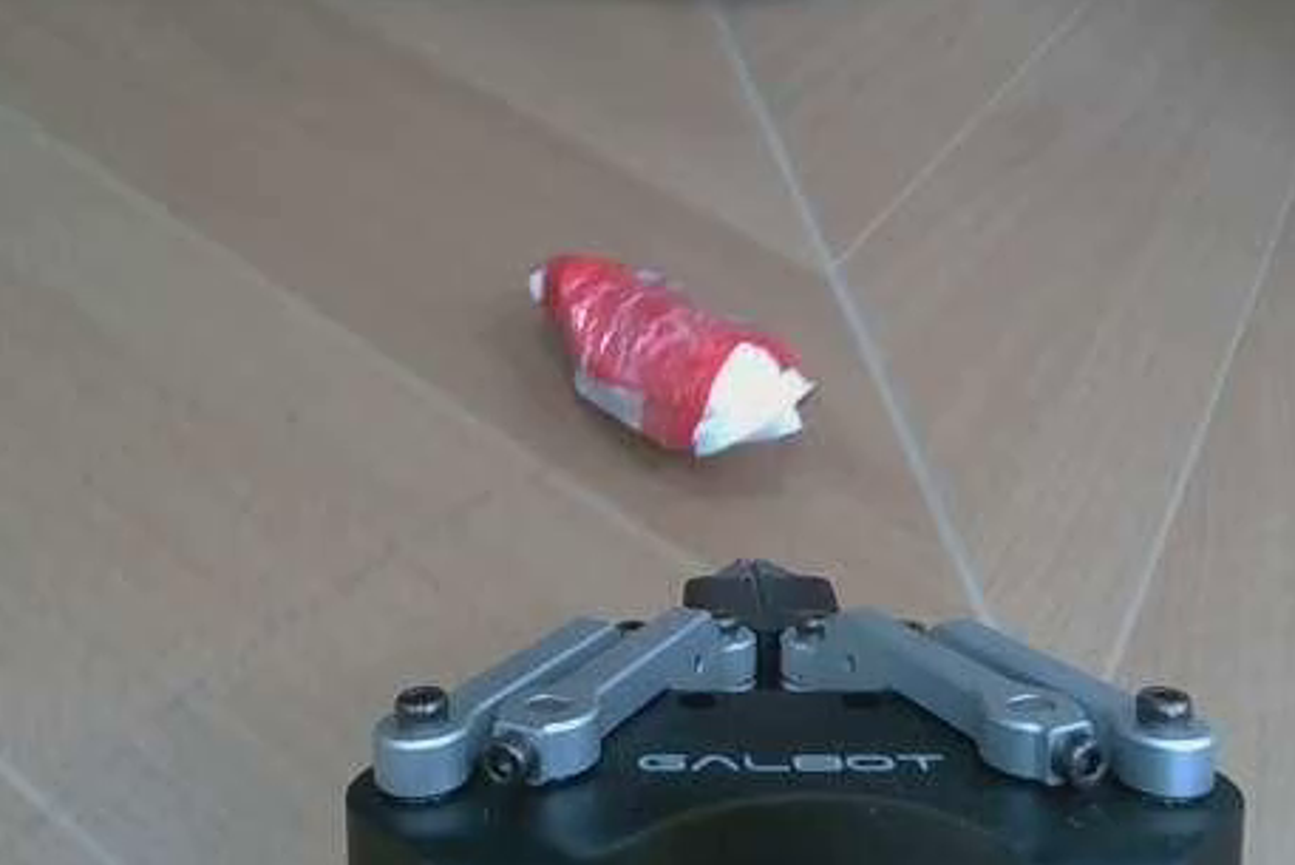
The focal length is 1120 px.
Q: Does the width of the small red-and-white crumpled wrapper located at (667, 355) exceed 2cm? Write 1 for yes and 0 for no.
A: 1
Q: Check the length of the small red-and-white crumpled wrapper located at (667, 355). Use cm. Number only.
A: 9.7
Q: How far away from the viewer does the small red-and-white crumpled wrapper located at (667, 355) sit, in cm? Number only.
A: 32.9
